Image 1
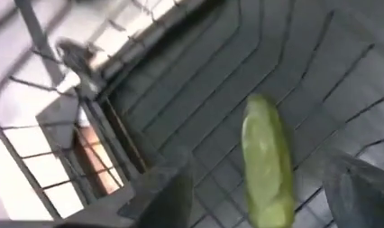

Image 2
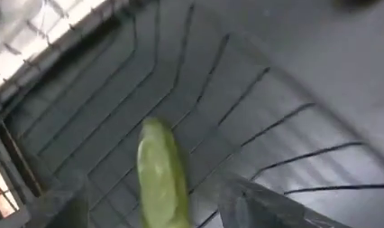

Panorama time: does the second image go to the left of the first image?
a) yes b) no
b

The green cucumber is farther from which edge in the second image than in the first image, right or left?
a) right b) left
a

